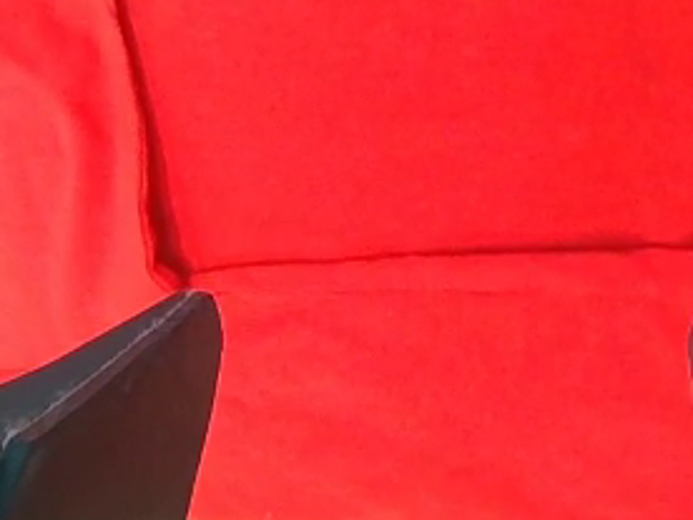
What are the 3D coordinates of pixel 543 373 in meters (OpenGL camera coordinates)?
(0.060, -0.034, -0.295)

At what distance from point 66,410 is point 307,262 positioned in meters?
0.23

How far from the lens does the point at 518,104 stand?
0.906ft

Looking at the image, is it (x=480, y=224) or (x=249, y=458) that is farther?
(x=249, y=458)

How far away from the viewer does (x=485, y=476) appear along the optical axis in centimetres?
31.5

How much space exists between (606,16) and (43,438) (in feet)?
0.68

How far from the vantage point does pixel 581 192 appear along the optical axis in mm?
274

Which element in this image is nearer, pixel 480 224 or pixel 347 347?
pixel 480 224

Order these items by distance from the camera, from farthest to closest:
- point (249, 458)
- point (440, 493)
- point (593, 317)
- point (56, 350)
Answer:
point (56, 350) > point (249, 458) > point (440, 493) > point (593, 317)

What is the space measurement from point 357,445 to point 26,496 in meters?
0.25

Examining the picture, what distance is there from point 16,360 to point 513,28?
241 mm

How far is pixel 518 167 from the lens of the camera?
0.28 meters

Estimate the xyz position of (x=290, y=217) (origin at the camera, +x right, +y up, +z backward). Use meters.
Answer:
(-0.017, 0.014, -0.323)

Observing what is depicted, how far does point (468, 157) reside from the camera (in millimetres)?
288

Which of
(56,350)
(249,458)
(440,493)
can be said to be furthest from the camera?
(56,350)

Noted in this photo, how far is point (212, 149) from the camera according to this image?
0.33 m

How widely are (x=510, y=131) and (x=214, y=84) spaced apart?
0.10 metres

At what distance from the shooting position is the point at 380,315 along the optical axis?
12.49 inches

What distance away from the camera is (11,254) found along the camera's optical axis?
15.32 inches

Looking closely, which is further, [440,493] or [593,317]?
[440,493]

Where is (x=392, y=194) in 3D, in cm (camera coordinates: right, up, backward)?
(1.5, 2.0, -30.3)

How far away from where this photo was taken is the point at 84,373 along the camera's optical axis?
11.2 cm

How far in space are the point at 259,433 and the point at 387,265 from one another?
0.08 meters
